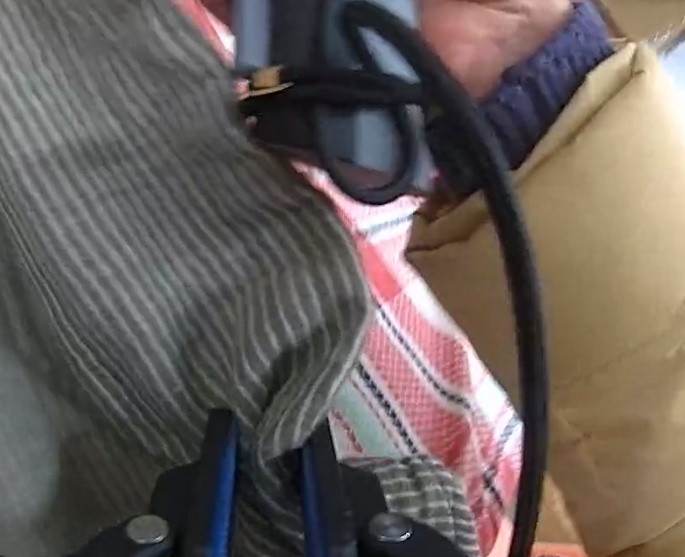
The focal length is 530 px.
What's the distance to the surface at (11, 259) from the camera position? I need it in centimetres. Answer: Approximately 9.7 centimetres.
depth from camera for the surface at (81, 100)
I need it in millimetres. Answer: Approximately 107 millimetres.
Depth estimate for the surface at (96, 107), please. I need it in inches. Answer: Approximately 4.2 inches.
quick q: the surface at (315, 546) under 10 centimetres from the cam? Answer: Yes.
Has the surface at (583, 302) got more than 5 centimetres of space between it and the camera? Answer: Yes.
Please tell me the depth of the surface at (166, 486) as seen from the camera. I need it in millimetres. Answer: Approximately 84 millimetres.
